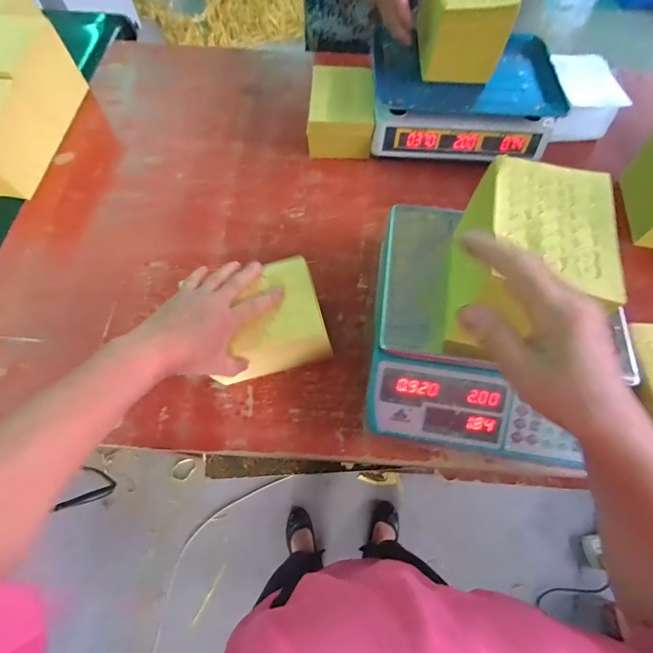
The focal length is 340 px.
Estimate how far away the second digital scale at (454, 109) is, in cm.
67.1
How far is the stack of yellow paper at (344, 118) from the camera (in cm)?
67.0
